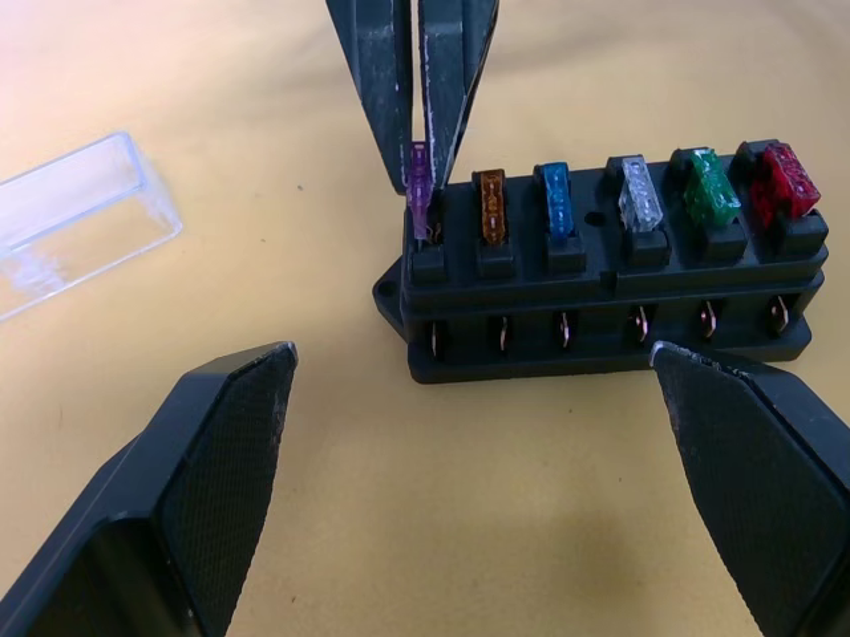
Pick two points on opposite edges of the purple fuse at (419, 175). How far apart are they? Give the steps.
Physical span ≈ 2.0 cm
Opposite edges: (419, 141), (419, 239)
Span in pixels = 239 - 141 = 98 px
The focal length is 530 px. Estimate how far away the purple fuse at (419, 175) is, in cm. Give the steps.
Distance = focal length · physical span / span in pixels = 530 · 2.0 / 98 = 10.8 cm
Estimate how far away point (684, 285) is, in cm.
11.0
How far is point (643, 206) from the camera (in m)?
0.107
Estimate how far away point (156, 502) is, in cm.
5.6
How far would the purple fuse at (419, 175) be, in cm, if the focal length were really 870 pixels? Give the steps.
Distance = focal length · physical span / span in pixels = 870 · 2.0 / 98 = 17.8 cm
